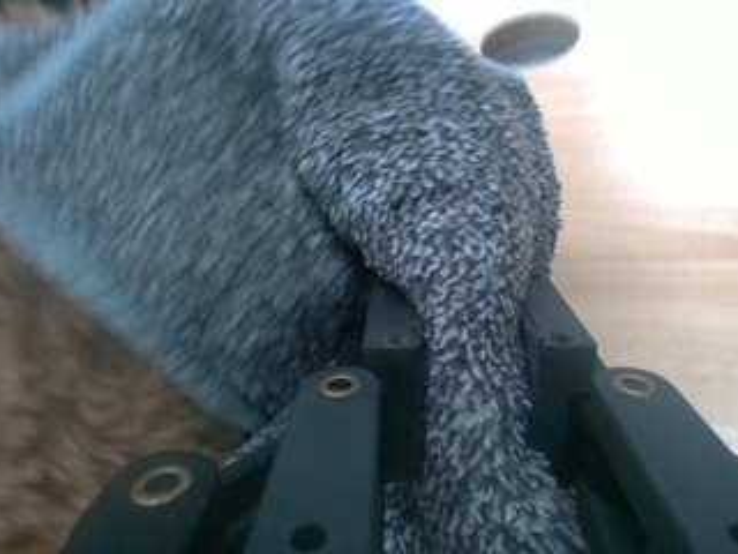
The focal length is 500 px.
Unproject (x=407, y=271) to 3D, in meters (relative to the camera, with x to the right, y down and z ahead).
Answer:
(0.007, -0.001, 0.085)

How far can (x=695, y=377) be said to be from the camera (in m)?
0.129

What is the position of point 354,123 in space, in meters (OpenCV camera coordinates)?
(-0.003, -0.029, 0.097)

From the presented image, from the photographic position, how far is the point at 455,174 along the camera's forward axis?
0.087m

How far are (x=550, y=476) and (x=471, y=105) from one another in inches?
2.57

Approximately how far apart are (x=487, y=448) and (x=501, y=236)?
3.4cm

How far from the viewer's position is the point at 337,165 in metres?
0.097

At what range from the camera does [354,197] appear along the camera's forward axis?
3.69 inches

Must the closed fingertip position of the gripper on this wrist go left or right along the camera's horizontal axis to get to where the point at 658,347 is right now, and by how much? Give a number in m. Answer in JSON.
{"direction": "right", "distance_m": 0.064}

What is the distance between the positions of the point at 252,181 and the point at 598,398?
81 mm

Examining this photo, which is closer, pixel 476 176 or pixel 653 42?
pixel 476 176

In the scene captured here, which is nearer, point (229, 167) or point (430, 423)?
point (430, 423)

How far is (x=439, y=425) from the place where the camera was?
0.076 metres

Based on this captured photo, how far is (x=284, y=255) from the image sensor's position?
0.348ft

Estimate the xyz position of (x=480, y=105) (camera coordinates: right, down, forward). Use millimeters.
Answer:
(21, -32, 92)

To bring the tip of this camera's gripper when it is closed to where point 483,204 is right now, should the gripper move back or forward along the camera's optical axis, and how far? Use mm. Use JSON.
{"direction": "back", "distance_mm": 26}

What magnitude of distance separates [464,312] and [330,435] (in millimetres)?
29

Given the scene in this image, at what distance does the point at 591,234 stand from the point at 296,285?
0.112 metres

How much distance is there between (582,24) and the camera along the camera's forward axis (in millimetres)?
244

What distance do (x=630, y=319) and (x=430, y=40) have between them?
0.102 m

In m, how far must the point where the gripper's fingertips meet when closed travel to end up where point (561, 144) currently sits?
0.122

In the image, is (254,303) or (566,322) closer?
(566,322)

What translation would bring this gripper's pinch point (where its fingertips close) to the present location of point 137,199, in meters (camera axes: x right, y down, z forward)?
(-0.069, -0.023, 0.001)

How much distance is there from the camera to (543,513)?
70 millimetres

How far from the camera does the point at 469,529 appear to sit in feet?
0.232

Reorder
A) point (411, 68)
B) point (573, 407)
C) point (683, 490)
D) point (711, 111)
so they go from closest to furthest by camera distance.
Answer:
1. point (683, 490)
2. point (573, 407)
3. point (411, 68)
4. point (711, 111)

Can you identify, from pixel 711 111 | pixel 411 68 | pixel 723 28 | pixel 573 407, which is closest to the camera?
pixel 573 407
